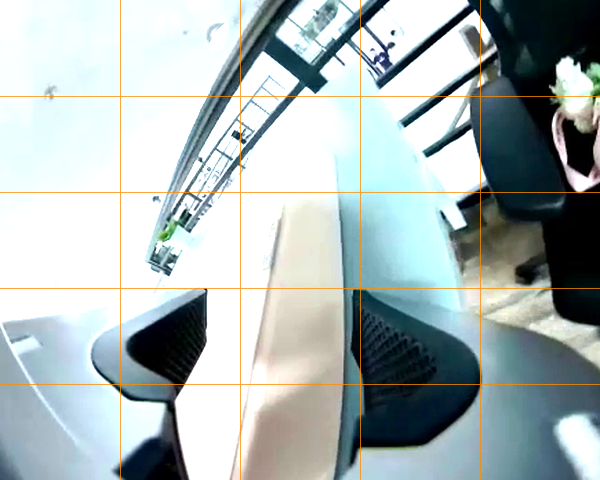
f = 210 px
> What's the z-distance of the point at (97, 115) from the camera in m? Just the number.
1.82
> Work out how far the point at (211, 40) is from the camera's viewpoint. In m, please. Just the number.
2.38
